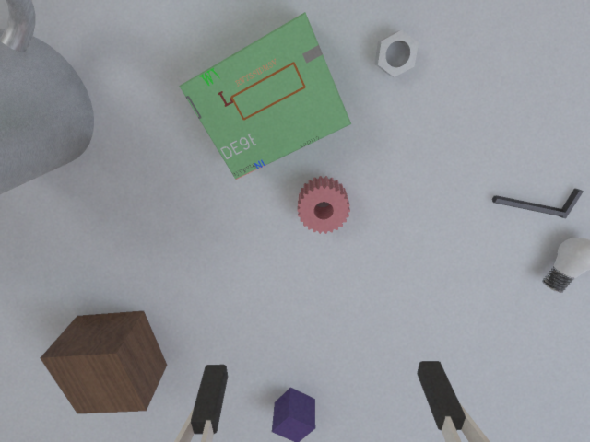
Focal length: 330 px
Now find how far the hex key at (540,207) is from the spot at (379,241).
~10 cm
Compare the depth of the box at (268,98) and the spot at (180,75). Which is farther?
The spot at (180,75) lies farther out.
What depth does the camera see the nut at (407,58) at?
It's 18 cm away.
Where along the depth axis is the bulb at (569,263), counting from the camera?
22 cm, roughly.
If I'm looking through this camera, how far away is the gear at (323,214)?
It's about 22 cm away.
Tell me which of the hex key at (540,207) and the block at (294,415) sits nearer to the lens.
The hex key is closest.
